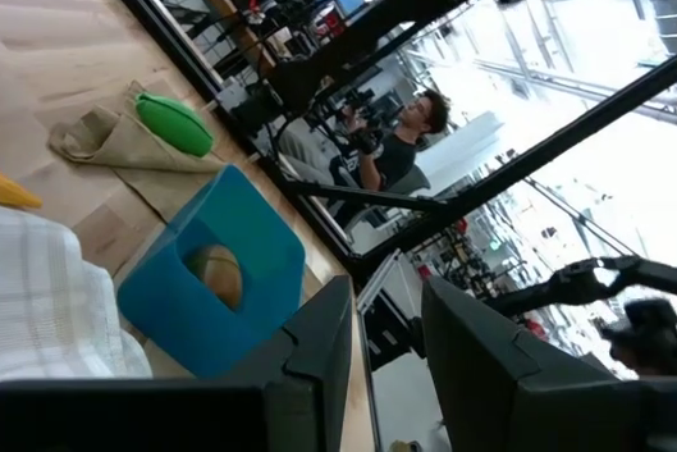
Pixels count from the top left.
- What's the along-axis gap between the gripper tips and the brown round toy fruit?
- 21cm
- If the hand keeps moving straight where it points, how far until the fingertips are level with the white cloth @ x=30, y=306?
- 8cm
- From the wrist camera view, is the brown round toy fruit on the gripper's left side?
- yes
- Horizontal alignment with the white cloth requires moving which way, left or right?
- left
